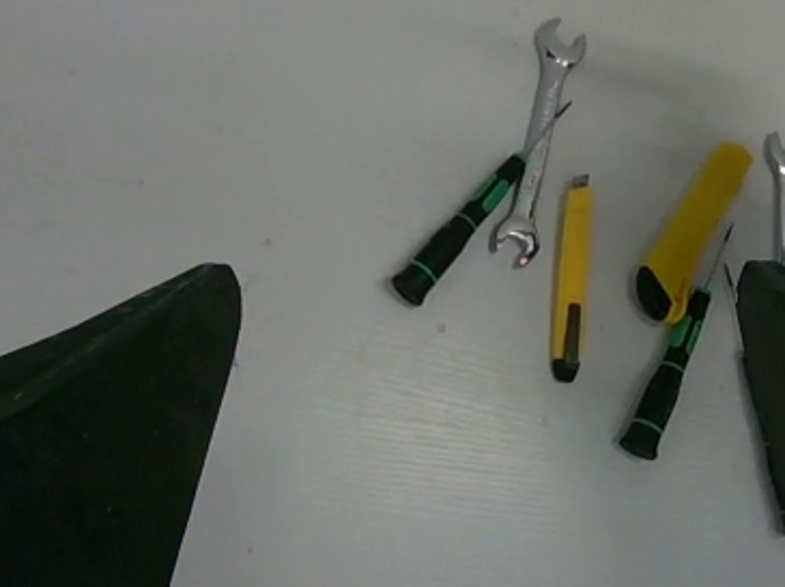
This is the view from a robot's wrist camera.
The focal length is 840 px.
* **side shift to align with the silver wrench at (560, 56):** Right by 1.1 inches
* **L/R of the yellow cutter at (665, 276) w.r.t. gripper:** Right
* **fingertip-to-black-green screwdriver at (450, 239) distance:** 10.1 inches
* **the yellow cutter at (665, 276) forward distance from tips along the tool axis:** 6.3 inches
